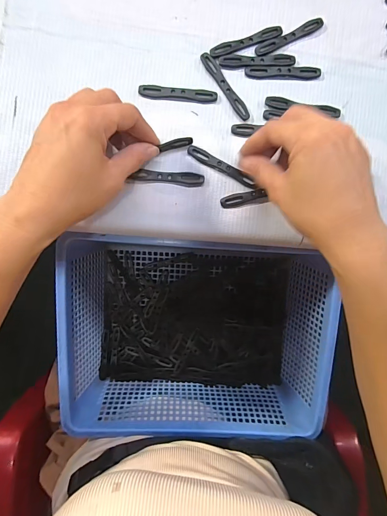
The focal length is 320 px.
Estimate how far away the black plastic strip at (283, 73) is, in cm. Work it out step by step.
Endpoints: (244, 72), (321, 74)
Actual size: about 6.9 cm
Apparent size = sqrt((321 - 244)^2 + (74 - 72)^2) = 77 px
Distance from the camera = focal length * actual size / apparent size = 320 * 6.9 / 77 = 28.7 cm
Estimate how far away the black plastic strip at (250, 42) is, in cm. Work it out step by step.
Endpoints: (209, 54), (282, 29)
Actual size: about 6.9 cm
Apparent size = sqrt((282 - 209)^2 + (54 - 29)^2) = 77 px
Distance from the camera = focal length * actual size / apparent size = 320 * 6.9 / 77 = 28.7 cm
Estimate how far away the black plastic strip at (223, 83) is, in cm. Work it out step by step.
Endpoints: (203, 54), (248, 120)
Actual size: about 7.2 cm
Apparent size = sqrt((248 - 203)^2 + (120 - 54)^2) = 80 px
Distance from the camera = focal length * actual size / apparent size = 320 * 7.2 / 80 = 28.8 cm
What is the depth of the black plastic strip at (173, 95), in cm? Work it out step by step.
Endpoints: (137, 91), (217, 98)
Actual size: about 7.1 cm
Apparent size = sqrt((217 - 137)^2 + (98 - 91)^2) = 80 px
Distance from the camera = focal length * actual size / apparent size = 320 * 7.1 / 80 = 28.4 cm
